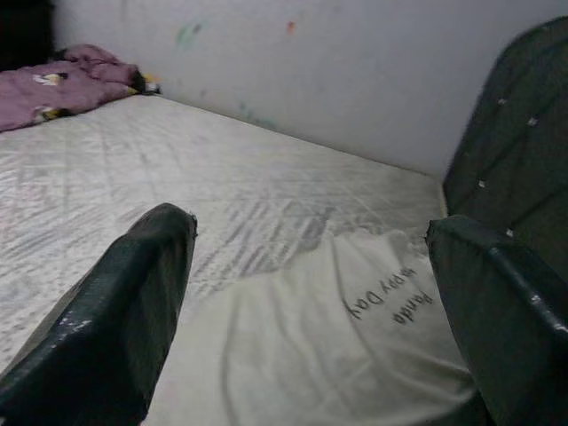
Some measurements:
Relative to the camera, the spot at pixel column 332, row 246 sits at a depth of 23.6 inches.
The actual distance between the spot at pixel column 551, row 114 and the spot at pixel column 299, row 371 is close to 24.8 inches.
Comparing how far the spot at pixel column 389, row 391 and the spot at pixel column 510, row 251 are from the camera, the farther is the spot at pixel column 389, row 391.
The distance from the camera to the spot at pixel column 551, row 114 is 25.1 inches.
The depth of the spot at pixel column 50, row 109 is 46.6 inches.
